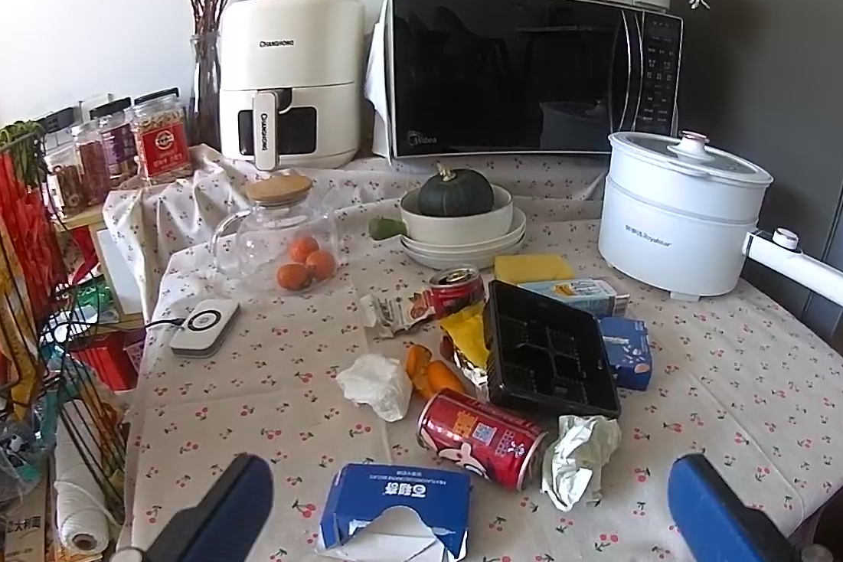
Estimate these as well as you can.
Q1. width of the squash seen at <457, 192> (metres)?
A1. My estimate is 0.095 m.

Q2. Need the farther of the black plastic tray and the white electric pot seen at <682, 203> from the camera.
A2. The white electric pot is deeper.

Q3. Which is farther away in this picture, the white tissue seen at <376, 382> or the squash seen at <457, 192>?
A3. The squash.

